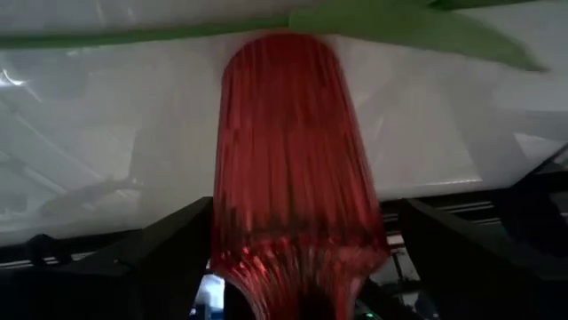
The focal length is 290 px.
How far away does the green stem at x=143, y=36 sit from the point where this was shot? A rough figure will do. Tell me briefly.
4 inches or so.

Estimate the gripper-frame move that brings the fingertips to the red ribbed vase at x=288, y=169. A rough figure will do. Tell me briefly.
0 inches left, 1 inch up and 1 inch back, relative to the hand.

Left or right of the gripper: the green stem at x=143, y=36? Tell me briefly.
Should be left.

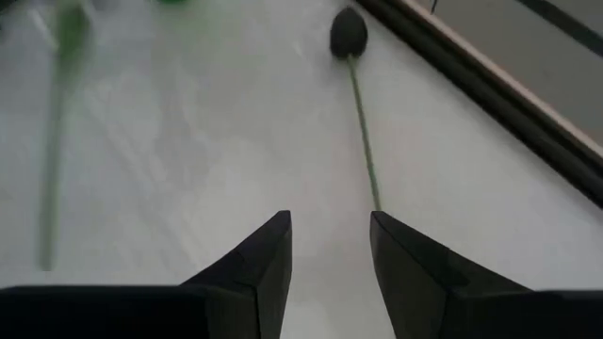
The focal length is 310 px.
How far away does the dark-headed flower at x=350, y=39 sit from the point where this was shot? A rough figure will do. Tell me briefly.
10 inches or so.

Left or right of the gripper: the dark-headed flower at x=350, y=39? Tell me briefly.
Should be right.

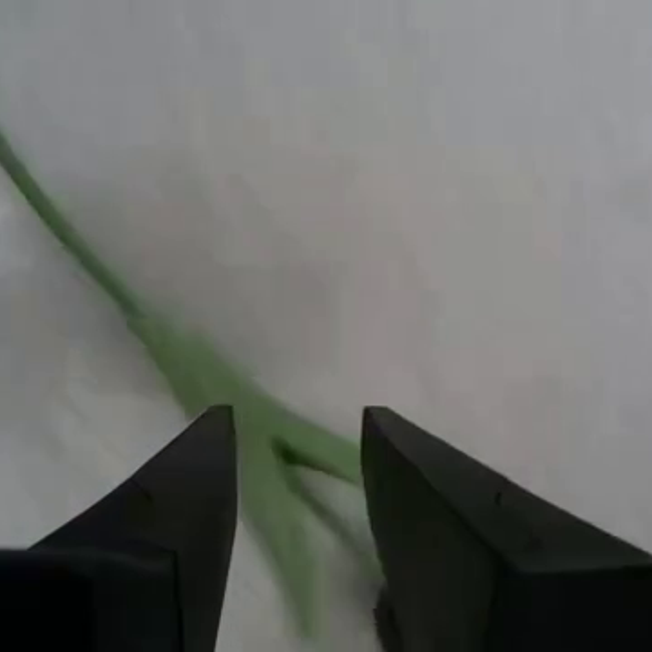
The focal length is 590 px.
How far away does the green stem at x=53, y=225 sit from the point where this was shot? A rough figure will do. Tell me briefly.
6 inches or so.

Left or right of the gripper: the green stem at x=53, y=225? Tell me briefly.
Should be left.

